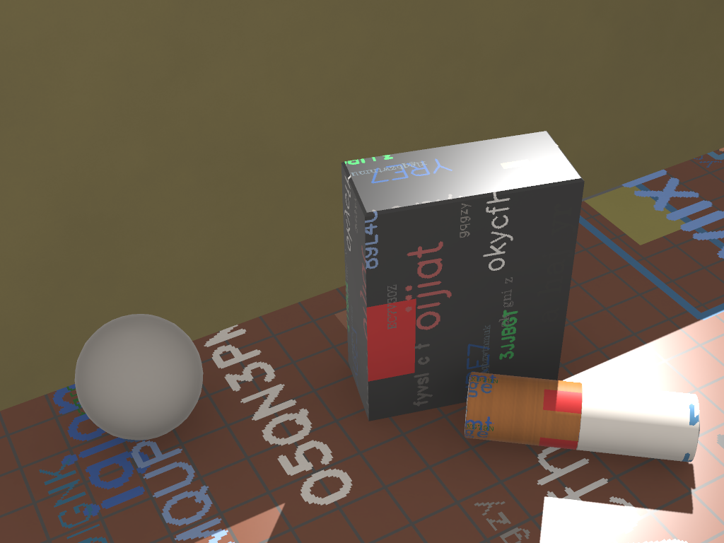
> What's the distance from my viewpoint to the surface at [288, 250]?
Approximately 0.617 m.
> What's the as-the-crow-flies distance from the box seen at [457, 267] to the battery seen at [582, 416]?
Approximately 0.060 m.
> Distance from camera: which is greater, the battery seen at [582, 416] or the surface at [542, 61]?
The surface at [542, 61].
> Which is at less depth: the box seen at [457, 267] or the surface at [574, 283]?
The box seen at [457, 267].
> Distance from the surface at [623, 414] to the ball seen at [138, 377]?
Approximately 0.147 m.
